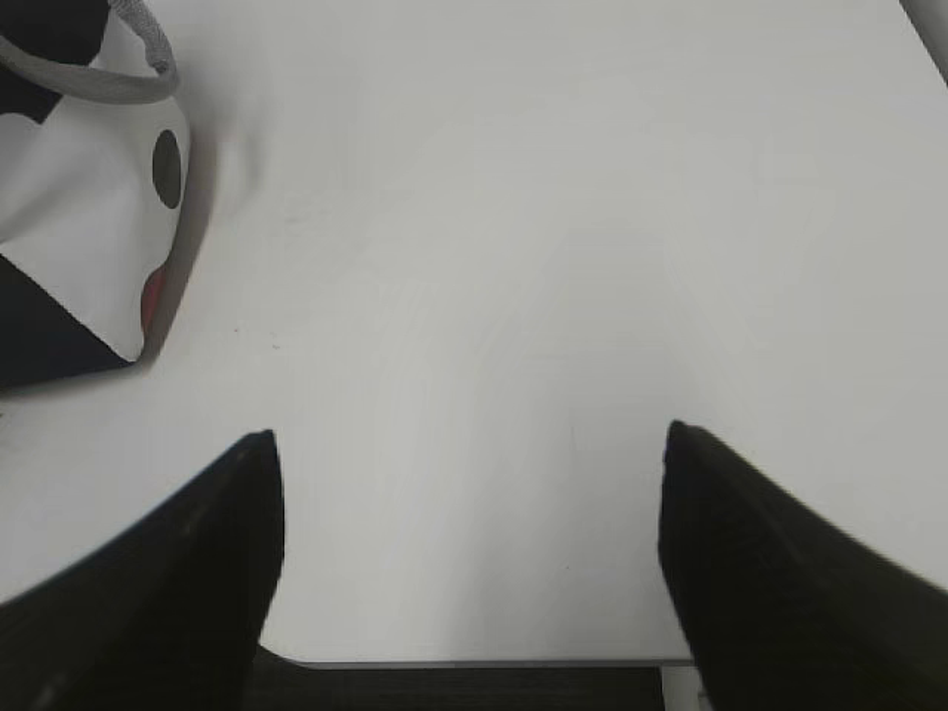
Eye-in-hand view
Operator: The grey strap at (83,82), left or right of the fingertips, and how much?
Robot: left by 17.8 cm
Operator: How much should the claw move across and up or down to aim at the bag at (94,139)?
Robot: left by 18.7 cm; up by 0.6 cm
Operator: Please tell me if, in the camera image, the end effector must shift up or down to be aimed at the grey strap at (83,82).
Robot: up
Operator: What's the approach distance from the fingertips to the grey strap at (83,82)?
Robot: 27.1 cm
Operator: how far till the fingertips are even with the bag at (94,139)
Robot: 28.7 cm
